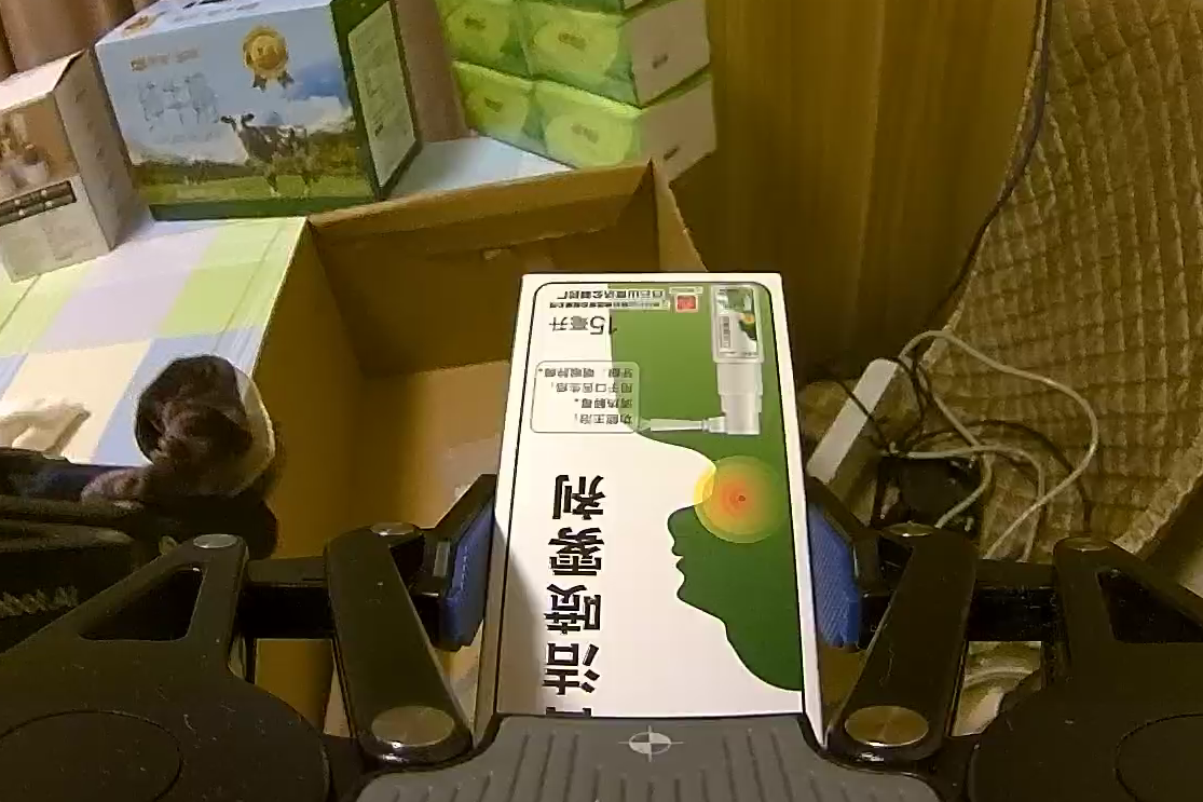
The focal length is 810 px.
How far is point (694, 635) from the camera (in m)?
0.110
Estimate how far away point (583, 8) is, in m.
0.600
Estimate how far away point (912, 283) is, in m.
1.008
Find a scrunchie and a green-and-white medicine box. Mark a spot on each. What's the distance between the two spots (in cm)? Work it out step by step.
Scrunchie: pixel (204, 423), depth ≈ 17.7 cm
Green-and-white medicine box: pixel (657, 504), depth ≈ 12.4 cm
Difference across the image ≈ 11.1 cm
Depth difference = 17.7 - 12.4 = 5.3 cm
Straight-line distance = √(difference across the image² + depth difference²) = √(11.1² + 5.3²) = 12.3 cm
